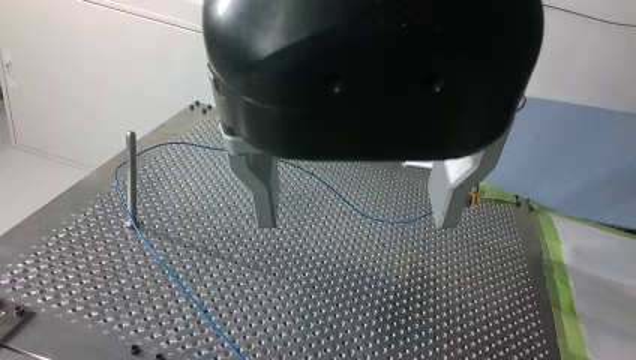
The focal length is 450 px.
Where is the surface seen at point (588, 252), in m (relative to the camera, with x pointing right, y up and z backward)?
(0.527, -0.116, -0.909)

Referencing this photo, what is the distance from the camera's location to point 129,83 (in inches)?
65.26

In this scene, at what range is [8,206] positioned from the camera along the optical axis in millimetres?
1634

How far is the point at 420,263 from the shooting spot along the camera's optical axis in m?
0.76

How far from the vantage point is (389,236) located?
0.81 meters

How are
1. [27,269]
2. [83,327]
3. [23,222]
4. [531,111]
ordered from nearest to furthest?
[83,327], [27,269], [23,222], [531,111]

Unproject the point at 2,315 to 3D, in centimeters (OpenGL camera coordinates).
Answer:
(-35.9, -13.6, -50.9)

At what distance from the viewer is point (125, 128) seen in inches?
69.37

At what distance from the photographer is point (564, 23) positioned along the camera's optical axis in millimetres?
1165

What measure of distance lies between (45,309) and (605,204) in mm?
1126

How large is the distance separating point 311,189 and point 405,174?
0.25 metres

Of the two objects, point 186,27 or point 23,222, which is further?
point 186,27

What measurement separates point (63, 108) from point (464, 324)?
5.711 feet

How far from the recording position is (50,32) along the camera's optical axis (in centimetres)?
163.3

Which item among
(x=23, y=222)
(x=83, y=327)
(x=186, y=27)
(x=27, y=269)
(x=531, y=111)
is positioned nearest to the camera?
(x=83, y=327)

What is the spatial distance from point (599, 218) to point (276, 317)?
0.83 m

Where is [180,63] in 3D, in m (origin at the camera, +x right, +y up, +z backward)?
(-0.489, 0.448, -1.569)

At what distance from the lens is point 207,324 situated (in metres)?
0.56

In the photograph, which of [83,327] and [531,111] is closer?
[83,327]

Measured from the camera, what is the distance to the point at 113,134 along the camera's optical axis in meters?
1.79

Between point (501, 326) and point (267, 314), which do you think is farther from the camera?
point (501, 326)

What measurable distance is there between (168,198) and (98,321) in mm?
266

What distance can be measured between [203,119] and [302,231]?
0.43 metres
